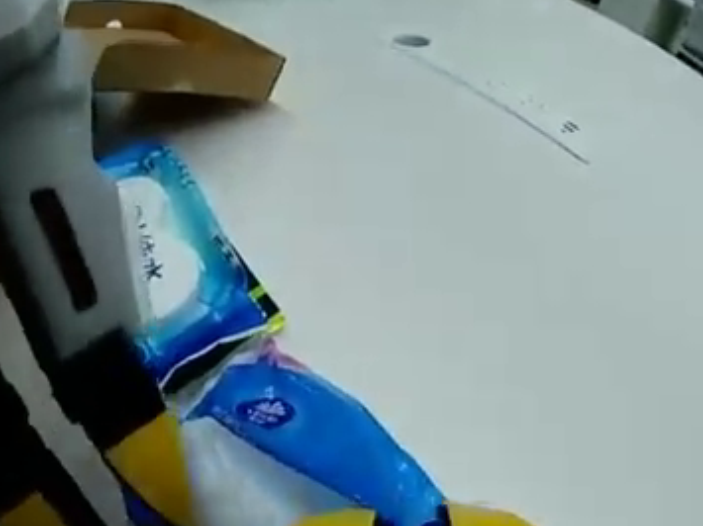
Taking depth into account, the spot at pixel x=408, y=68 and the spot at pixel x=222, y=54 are 7.8 in apart.
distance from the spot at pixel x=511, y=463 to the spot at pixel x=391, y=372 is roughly 2.9 in
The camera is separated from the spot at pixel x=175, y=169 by 9.4 in.
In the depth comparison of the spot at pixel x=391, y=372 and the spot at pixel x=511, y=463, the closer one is the spot at pixel x=511, y=463.
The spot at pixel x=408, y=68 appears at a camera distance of 15.4 in.
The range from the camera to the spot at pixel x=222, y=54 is 10.6 in.
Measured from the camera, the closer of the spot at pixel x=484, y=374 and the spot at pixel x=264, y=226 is the spot at pixel x=484, y=374.
